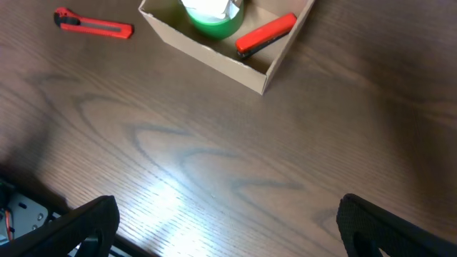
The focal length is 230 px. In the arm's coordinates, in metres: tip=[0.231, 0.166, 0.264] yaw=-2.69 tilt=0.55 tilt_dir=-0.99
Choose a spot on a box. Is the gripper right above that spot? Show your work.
Box: at (251, 71)
Going straight down, the gripper lands at: (240, 169)
Offset right in the picture ≈ 0.016 m
Offset up in the picture ≈ 0.122 m
Picture right, in the arm's axes = (cos(yaw), sin(yaw)) = (cos(-2.69), sin(-2.69)) = (-0.900, -0.436)
Picture up, in the arm's axes = (-sin(yaw), cos(yaw)) = (0.436, -0.900)
Move = offset right × picture right + offset up × picture up = 0.016 × (-0.900, -0.436) + 0.122 × (0.436, -0.900) = (0.039, -0.117) m
Target = tip + move = (0.231, 0.166) + (0.039, -0.117) = (0.270, 0.049) m
Distance to move = √(0.039² + (-0.117)²) = 0.123 m
Lined up (within 0.02 m)? 0.123 ≥ 0.02, so no
